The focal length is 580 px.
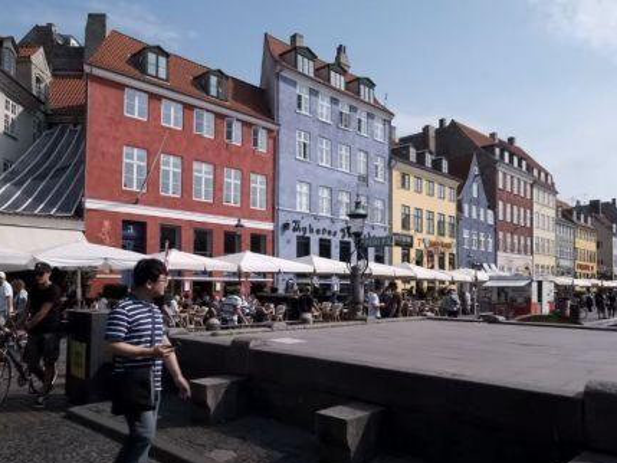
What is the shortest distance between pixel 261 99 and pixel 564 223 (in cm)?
5426

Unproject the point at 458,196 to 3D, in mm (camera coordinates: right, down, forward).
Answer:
(13169, -3101, 52662)

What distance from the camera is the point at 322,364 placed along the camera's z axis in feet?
19.8

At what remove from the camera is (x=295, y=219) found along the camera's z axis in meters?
34.0

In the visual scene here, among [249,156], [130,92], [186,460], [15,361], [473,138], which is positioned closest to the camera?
[186,460]

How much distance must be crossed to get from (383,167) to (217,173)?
1580 cm

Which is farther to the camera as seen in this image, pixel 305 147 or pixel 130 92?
pixel 305 147

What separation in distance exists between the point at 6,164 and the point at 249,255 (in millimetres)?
14459

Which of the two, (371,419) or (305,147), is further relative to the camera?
(305,147)

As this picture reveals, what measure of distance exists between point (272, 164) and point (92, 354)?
26.2 meters

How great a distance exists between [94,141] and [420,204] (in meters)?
27.8

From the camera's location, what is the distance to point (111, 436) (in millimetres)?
6218

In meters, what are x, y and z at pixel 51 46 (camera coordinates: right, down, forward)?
(-18.05, -12.96, 40.23)

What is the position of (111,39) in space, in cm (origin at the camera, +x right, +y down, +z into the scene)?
(-943, -919, 2765)

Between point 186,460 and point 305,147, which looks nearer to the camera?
point 186,460

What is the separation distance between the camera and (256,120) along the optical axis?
32.1 meters

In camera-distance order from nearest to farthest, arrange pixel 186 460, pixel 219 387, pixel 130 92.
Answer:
pixel 186 460 → pixel 219 387 → pixel 130 92

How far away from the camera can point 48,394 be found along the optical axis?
8.31 m

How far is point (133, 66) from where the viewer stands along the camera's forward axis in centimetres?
2711

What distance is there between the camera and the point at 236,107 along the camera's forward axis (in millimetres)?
31017

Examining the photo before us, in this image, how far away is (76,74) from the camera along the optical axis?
3759 cm

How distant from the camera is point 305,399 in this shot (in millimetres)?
6293

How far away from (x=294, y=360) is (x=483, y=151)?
55220 millimetres
